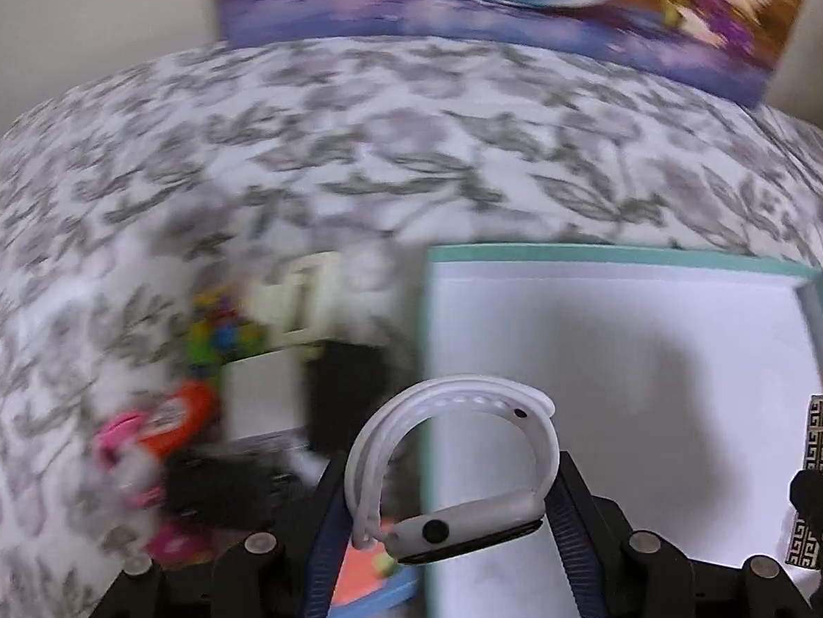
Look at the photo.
1. Find the true width of the white smartwatch. Use inches.
2.1 inches.
2. Find the distance between the white smartwatch and the camera. Use inches.
3.6 inches.
